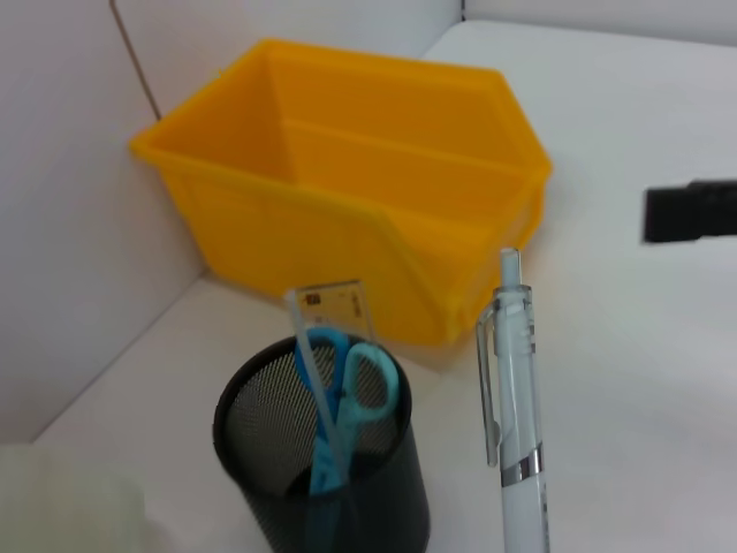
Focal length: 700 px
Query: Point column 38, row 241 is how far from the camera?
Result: 394 millimeters or so.
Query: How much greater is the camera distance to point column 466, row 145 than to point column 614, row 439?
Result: Point column 466, row 145 sits 82 millimeters further back.
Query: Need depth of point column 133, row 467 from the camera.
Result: I'd estimate 409 millimeters.
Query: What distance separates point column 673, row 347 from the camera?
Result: Roughly 406 millimeters from the viewpoint.
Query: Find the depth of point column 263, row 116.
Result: Its depth is about 506 millimeters.
